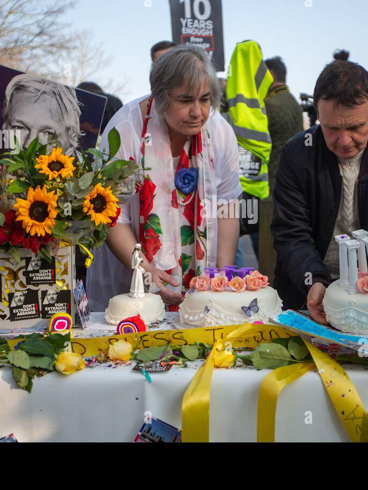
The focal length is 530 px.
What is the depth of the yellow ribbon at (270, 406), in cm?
140.3
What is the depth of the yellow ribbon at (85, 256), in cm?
186.6
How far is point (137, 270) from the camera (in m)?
1.880
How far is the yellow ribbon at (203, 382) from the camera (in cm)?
138.3
